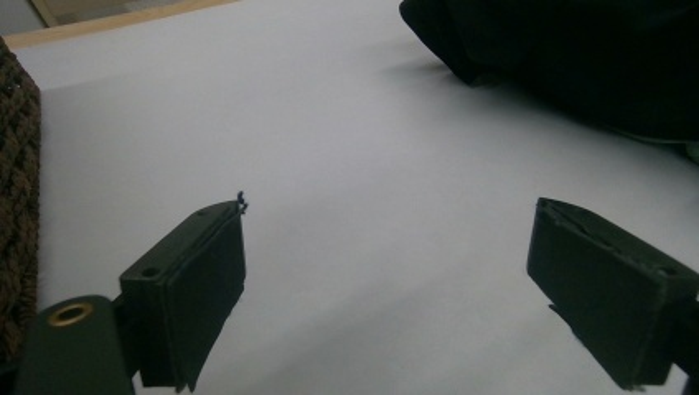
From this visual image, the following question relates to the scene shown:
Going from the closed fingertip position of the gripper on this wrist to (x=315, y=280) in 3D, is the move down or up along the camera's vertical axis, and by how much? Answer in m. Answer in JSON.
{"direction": "down", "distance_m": 0.026}

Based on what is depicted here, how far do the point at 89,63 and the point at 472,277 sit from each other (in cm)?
30.8

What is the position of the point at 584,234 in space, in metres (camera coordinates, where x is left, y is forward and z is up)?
(-0.045, 0.069, -0.007)

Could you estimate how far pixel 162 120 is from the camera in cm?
21.9

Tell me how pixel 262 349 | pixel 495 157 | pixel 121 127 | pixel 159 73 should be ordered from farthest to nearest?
pixel 159 73, pixel 121 127, pixel 495 157, pixel 262 349

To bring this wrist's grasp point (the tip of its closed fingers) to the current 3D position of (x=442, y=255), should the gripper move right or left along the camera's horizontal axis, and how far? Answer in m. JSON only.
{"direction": "right", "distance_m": 0.030}

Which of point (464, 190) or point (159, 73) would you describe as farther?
point (159, 73)

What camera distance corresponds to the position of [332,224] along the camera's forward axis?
0.539ft

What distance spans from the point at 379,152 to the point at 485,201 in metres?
0.061

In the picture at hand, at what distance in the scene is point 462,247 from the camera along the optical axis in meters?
0.155

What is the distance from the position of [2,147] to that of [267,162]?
0.117 m

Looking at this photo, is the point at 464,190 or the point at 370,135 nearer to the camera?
the point at 464,190

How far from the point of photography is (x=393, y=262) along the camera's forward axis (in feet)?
0.494

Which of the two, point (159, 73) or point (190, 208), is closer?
point (190, 208)

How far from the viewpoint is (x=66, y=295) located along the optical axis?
142 millimetres

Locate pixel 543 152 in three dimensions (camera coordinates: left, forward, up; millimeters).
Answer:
(-105, 194, 25)

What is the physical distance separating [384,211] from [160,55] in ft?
0.746

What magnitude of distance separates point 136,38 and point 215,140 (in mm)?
169

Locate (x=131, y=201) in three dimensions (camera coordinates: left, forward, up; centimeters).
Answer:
(10.8, 17.5, -0.2)

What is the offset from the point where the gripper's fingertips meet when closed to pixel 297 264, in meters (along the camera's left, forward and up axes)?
(0.032, 0.037, -0.021)

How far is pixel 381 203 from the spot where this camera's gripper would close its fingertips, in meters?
0.059

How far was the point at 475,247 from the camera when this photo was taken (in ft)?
0.507

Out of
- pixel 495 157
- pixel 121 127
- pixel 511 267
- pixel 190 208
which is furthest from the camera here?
pixel 121 127

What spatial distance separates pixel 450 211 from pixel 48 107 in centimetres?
26.0

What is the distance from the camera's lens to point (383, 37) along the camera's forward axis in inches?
11.35

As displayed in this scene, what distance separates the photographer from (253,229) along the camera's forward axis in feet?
0.535

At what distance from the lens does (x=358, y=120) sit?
0.707ft
